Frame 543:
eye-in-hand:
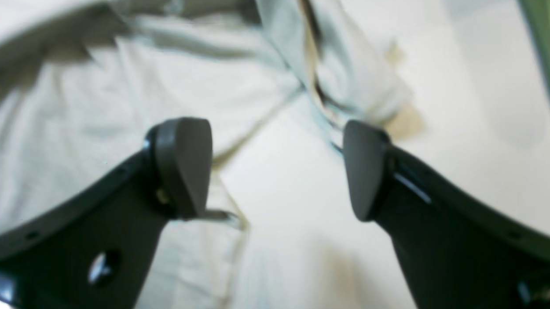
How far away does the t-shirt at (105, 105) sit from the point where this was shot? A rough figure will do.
24 cm
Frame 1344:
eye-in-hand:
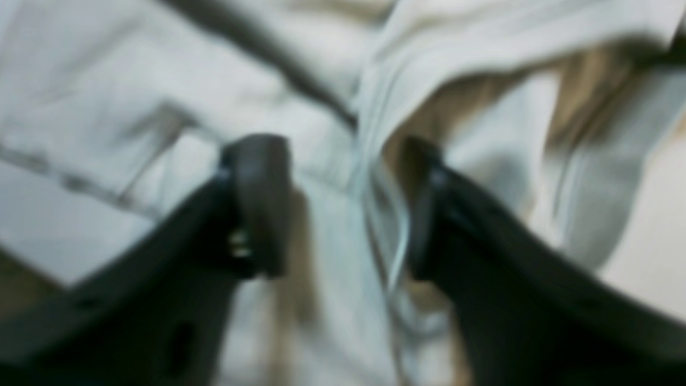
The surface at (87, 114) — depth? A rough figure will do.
13 cm
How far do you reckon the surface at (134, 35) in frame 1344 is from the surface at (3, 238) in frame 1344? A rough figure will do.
10 cm
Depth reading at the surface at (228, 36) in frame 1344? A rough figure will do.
13 cm
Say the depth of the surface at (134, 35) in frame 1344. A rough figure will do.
13 cm
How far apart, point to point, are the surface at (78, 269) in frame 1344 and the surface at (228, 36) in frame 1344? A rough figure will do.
11 cm
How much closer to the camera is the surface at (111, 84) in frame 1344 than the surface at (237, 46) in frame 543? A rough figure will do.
13 cm
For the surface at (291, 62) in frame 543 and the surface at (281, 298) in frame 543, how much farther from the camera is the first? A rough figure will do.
5 cm
